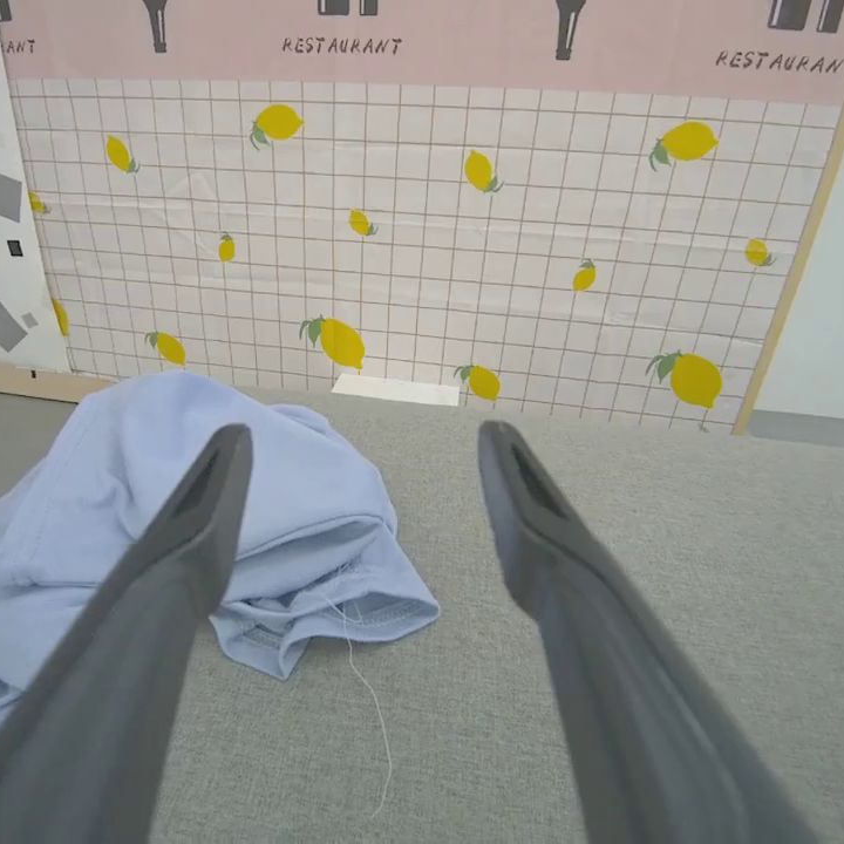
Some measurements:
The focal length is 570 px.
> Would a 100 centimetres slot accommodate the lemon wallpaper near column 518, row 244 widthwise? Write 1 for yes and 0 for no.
1
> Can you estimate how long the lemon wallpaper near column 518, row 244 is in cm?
124.9 centimetres
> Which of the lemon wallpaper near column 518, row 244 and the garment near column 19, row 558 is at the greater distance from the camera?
The lemon wallpaper
